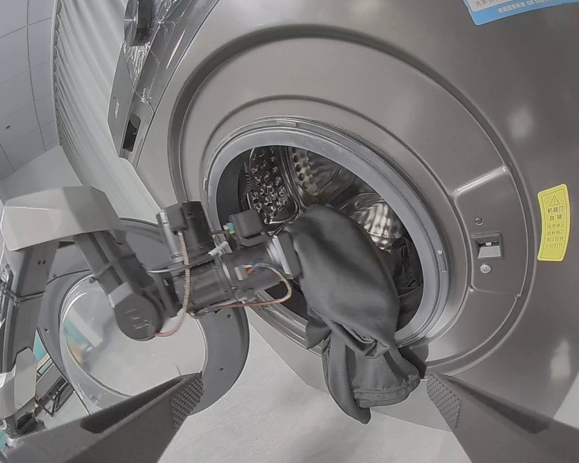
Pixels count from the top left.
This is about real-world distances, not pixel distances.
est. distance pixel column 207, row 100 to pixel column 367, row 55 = 16.7 cm
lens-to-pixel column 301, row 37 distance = 13.8 cm
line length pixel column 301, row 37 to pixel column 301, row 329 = 41.4 cm
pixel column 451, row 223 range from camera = 15.5 cm
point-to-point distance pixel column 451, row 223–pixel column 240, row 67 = 20.9 cm
